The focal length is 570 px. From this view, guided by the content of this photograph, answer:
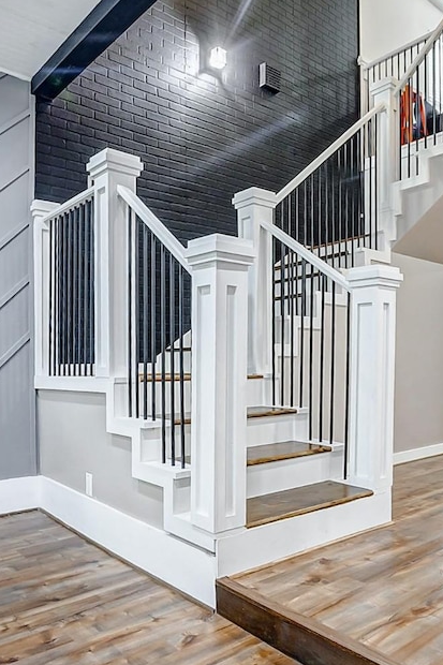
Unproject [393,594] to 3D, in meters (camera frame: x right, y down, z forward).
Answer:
(0.64, 0.97, 2.03)

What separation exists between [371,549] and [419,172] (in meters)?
3.15

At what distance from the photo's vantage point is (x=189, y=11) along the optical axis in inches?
192

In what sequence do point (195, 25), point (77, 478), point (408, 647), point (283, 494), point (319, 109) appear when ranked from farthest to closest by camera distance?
point (319, 109) → point (195, 25) → point (77, 478) → point (283, 494) → point (408, 647)

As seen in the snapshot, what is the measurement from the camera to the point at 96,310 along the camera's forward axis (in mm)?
3155

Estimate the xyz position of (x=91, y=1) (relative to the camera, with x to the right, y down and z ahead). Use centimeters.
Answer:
(-69, -177, 318)

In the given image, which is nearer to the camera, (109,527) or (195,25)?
(109,527)

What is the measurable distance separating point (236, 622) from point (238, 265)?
4.40 feet

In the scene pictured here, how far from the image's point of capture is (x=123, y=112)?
441 centimetres

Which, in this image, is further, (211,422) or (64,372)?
(64,372)

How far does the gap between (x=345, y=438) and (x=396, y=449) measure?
6.54ft

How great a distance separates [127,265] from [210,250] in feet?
3.44

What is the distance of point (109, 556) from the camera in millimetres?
2868

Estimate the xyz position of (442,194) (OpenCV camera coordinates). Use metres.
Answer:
(1.76, -1.09, 4.41)

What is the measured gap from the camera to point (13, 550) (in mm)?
2997

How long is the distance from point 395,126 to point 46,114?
2.76m

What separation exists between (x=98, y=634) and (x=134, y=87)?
3835 mm

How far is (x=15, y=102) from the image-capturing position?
3849 mm

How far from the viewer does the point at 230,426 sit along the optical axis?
220 centimetres

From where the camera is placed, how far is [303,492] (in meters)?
2.83

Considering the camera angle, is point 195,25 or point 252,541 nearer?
point 252,541

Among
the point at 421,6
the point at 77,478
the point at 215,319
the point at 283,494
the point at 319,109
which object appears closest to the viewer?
the point at 215,319

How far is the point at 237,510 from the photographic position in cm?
223
